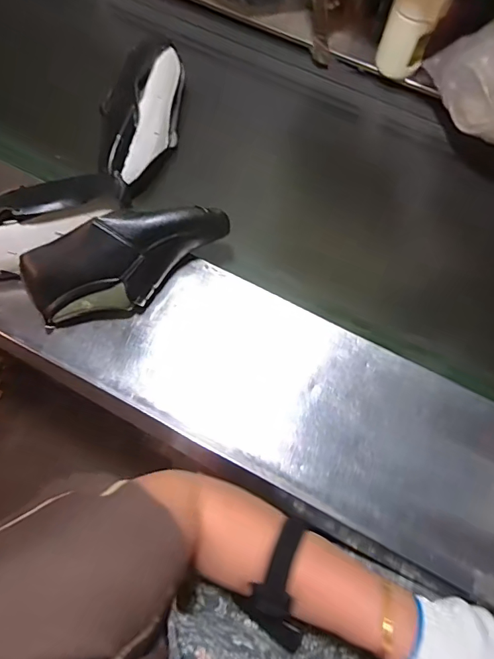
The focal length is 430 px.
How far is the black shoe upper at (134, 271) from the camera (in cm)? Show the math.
Opposite edges: (36, 308), (225, 212)
Actual size ≈ 27.2 cm
Size in the image = sqrt((225 - 36)^2 + (308 - 212)^2) = 212 px
Distance = focal length * actual size / size in the image = 430 * 27.2 / 212 = 55.2 cm
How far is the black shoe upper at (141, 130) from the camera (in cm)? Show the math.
Opposite edges: (150, 39), (129, 202)
Actual size ≈ 25.9 cm
Size in the image = sqrt((150 - 129)^2 + (202 - 39)^2) = 164 px
Distance = focal length * actual size / size in the image = 430 * 25.9 / 164 = 67.9 cm
